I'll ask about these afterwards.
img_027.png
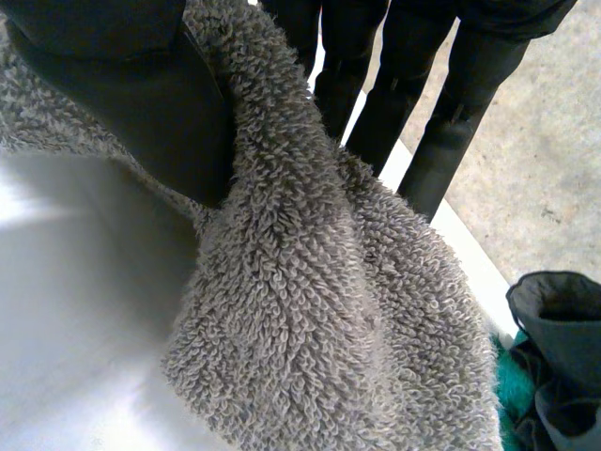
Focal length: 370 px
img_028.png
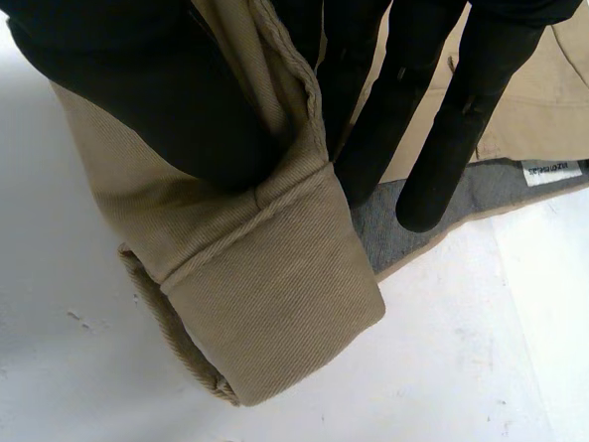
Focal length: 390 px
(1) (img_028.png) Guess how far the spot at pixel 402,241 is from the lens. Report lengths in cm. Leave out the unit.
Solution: 17.9
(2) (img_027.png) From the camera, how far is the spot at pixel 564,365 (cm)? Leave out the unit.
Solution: 22.6
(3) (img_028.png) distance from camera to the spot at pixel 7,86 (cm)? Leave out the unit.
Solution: 11.5
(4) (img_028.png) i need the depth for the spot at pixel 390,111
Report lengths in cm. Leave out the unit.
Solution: 13.1
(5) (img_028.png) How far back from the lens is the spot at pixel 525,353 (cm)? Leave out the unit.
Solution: 21.0
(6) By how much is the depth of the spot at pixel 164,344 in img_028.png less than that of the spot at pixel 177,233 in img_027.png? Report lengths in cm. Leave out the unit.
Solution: 4.5
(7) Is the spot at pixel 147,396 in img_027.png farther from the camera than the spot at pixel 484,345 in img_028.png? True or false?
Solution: False.
